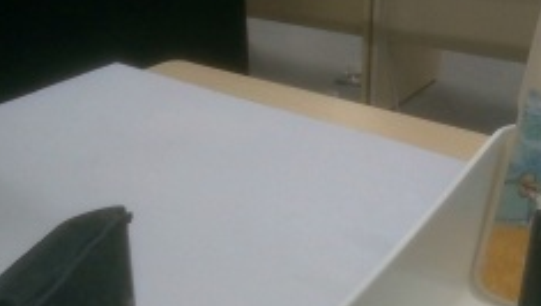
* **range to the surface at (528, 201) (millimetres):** 252
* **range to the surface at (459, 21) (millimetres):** 1627
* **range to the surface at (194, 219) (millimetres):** 374
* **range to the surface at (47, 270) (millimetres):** 70
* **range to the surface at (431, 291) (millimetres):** 227
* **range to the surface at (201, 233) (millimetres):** 359
